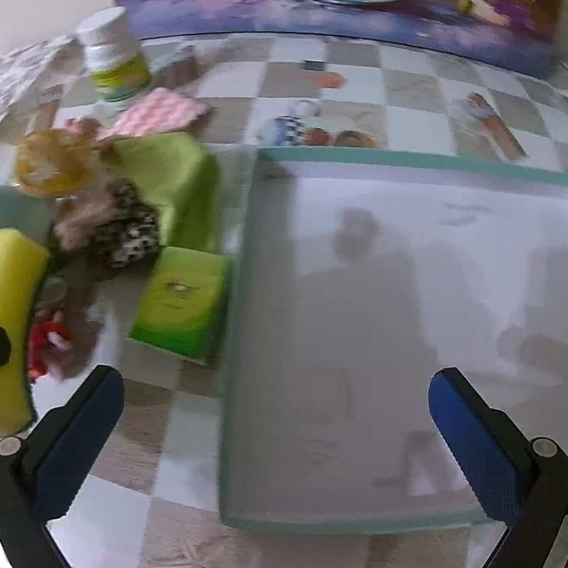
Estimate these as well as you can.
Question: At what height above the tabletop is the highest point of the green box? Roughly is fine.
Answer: About 1 inch.

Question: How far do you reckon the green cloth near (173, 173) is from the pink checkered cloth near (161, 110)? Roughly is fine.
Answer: About 5 inches.

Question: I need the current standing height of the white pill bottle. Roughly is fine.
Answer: About 4 inches.

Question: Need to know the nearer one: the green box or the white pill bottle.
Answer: The green box.

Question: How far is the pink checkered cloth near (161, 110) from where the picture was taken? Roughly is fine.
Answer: About 12 inches.

